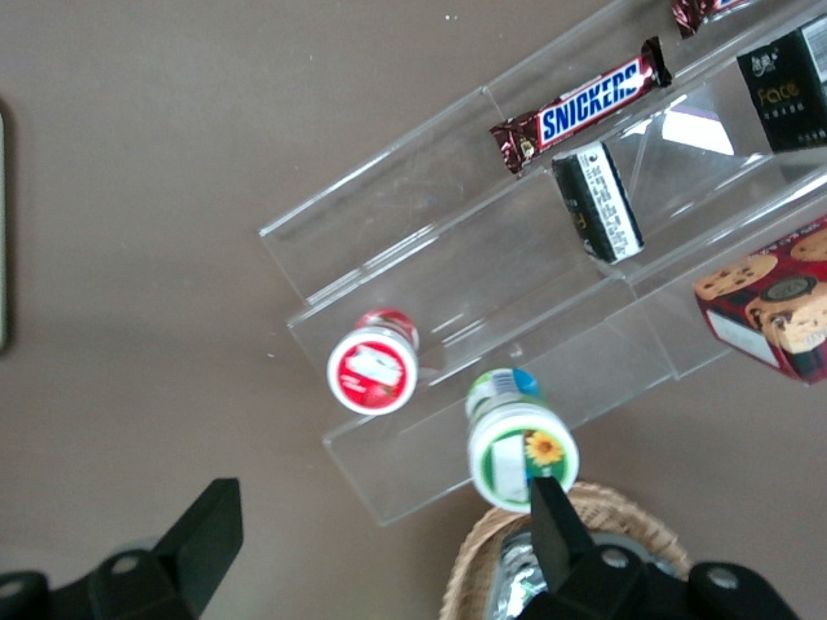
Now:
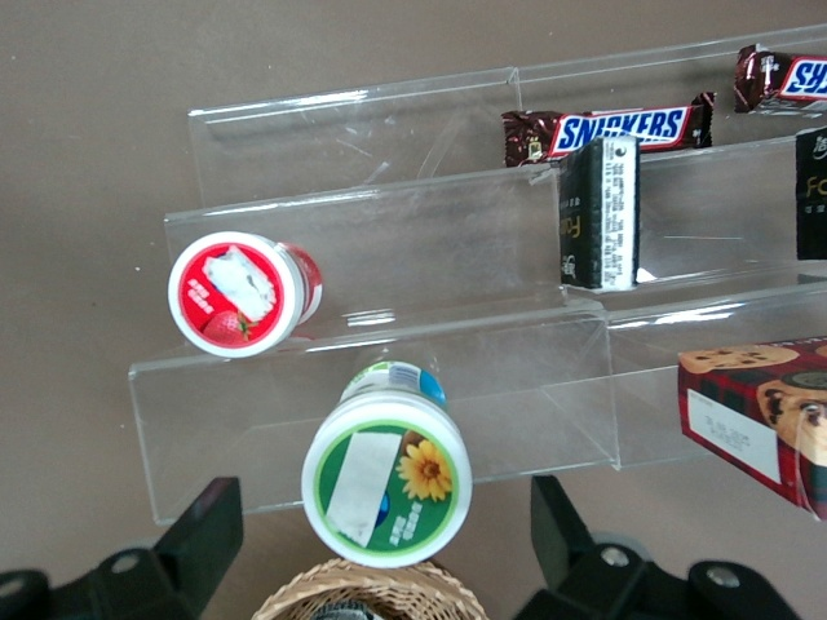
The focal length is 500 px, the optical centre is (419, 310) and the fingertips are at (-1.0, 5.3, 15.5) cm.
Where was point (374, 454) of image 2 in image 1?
[509, 451]
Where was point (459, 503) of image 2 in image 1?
[570, 458]
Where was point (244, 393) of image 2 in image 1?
[402, 427]
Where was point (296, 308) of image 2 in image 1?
[415, 365]
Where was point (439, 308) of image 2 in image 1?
[505, 307]
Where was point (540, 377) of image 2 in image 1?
[597, 339]
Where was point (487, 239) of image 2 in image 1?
[519, 243]
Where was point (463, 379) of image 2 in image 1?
[543, 363]
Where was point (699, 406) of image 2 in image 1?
[717, 321]
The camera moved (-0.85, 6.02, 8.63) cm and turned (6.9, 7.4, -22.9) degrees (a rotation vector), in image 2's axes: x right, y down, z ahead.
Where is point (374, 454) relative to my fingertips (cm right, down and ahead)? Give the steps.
In image 1: (509, 451)
Lens distortion: small
With the camera's turn undone = (509, 451) rotated by (-6.9, -7.4, 22.9) degrees = (372, 528)
Shift in y = 528 − 454 = 74 px
Pixels from centre = 528 − 310 = 218 px
Depth = (focal length × move down − pixels from centre × move ahead) ÷ shift = (500 × 6.02 − 218 × 8.63) ÷ 74 = (3010 − 1881.34) ÷ 74 = 1128.66 ÷ 74 = 15.3 cm
Right of the camera = (x − centre x) × depth ÷ focal length = (374 − 419) × 15.3 ÷ 500 = -1.4 cm
Down from the camera = (y − centre y) × depth ÷ focal length = (454 − 310) × 15.3 ÷ 500 = 4.4 cm
Offset = (right, down, depth) − fingertips = (-1.4, 4.4, 15.3) − (-1.0, 5.3, 15.5) = (-0.4, -0.9, -0.2) cm
Between the fingers? yes
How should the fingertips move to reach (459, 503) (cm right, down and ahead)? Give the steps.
In image 1: (570, 458)
Lens distortion: small
With the camera's turn undone = (570, 458) rotated by (-6.9, -7.4, 22.9) degrees = (427, 557)
Shift in y = 557 − 503 = 54 px
Pixels from centre = 557 − 310 = 247 px
Depth = (focal length × move down − pixels from centre × move ahead) ÷ shift = (500 × 6.02 − 247 × 8.63) ÷ 54 = (3010 − 2131.61) ÷ 54 = 878.39 ÷ 54 = 16.3 cm
Right of the camera = (x − centre x) × depth ÷ focal length = (459 − 419) × 16.3 ÷ 500 = 1.3 cm
Down from the camera = (y − centre y) × depth ÷ focal length = (503 − 310) × 16.3 ÷ 500 = 6.3 cm
Offset = (right, down, depth) − fingertips = (1.3, 6.3, 16.3) − (-1.0, 5.3, 15.5) = (2.3, 1.0, 0.8) cm
Between the fingers? maybe
